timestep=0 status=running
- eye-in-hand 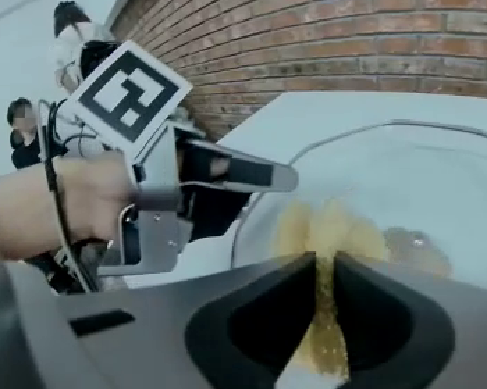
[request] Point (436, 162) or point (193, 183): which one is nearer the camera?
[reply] point (193, 183)
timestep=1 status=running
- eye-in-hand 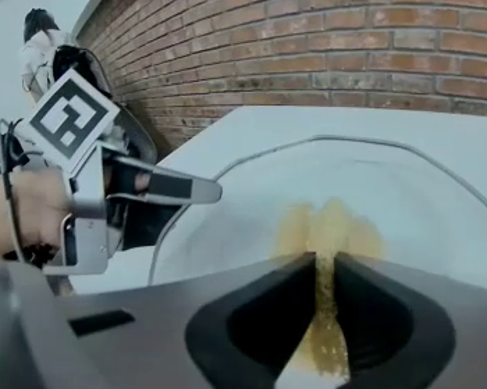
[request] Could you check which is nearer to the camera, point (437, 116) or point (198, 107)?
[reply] point (437, 116)
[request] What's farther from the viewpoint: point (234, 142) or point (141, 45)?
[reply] point (141, 45)
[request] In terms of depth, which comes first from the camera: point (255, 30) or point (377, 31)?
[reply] point (377, 31)
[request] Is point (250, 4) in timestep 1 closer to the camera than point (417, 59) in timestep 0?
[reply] no
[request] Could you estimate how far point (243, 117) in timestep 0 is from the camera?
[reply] 1.112 metres
